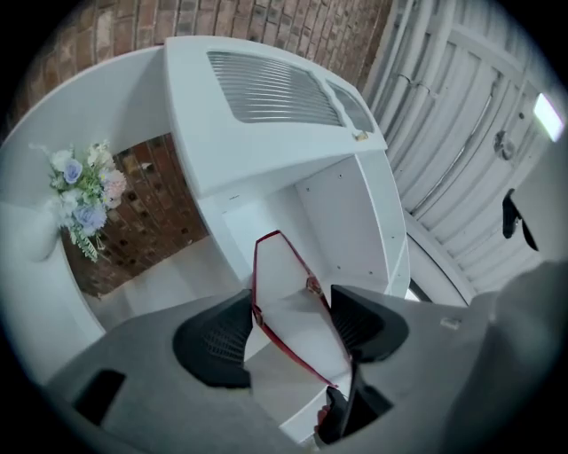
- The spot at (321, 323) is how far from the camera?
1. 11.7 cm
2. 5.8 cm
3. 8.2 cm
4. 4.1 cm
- 3.
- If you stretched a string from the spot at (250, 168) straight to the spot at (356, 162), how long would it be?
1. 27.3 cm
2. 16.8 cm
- 1.
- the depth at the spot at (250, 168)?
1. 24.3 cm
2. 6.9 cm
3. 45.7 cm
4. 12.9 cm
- 4.
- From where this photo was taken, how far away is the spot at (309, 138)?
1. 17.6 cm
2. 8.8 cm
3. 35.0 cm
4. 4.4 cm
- 1.
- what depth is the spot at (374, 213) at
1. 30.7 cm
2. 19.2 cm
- 1.
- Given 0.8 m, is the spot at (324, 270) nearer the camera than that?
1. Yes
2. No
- 1.
